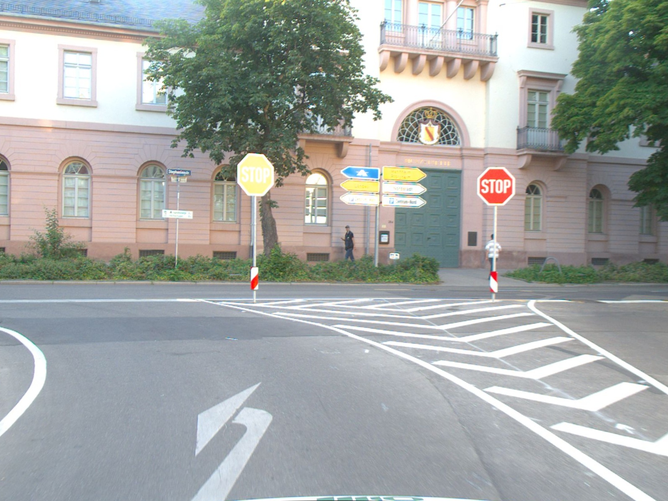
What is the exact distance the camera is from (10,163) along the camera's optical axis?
1072 inches

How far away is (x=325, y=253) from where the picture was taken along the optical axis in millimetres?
29959

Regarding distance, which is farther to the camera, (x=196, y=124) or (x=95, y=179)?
(x=95, y=179)

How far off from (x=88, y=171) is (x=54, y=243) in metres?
5.96

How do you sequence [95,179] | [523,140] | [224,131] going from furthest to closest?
[523,140], [95,179], [224,131]

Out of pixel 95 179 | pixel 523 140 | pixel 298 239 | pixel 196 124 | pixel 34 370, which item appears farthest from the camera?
pixel 523 140

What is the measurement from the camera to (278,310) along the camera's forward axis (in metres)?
13.6

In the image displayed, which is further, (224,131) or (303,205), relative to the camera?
(303,205)

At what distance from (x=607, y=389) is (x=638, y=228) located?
3108 cm

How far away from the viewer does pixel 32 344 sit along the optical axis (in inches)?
360

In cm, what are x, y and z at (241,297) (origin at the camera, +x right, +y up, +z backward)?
(-220, -105, -1595)

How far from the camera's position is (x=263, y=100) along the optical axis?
22.0 m

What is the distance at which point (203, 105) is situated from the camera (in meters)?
24.2

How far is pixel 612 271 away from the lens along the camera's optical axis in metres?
30.2

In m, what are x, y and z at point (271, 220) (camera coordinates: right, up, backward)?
(-2.24, 1.03, -24.05)

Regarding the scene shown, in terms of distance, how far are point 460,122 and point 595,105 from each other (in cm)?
639

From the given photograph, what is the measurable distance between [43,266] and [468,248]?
19.0m

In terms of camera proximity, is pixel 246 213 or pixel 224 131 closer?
pixel 224 131

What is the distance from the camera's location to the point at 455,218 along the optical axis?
3243 centimetres

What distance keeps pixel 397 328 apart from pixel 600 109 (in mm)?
19514

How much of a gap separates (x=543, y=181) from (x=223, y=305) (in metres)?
23.2

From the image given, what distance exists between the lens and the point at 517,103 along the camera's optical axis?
32361mm

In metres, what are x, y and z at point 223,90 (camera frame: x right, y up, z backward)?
(-3.57, 4.91, -21.69)
